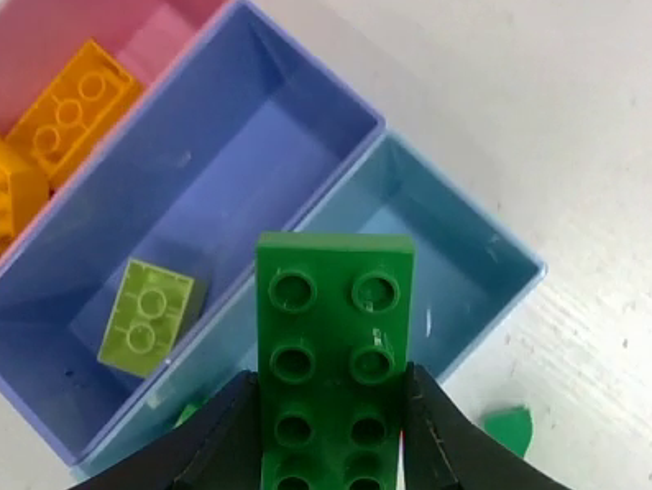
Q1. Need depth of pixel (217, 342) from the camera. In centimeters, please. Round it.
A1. 25

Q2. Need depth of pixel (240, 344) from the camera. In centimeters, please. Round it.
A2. 27

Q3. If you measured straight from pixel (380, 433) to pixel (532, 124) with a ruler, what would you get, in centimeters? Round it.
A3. 20

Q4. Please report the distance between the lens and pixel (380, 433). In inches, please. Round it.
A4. 5

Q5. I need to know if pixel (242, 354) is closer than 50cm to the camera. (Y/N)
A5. Y

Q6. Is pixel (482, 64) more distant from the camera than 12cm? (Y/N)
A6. Y

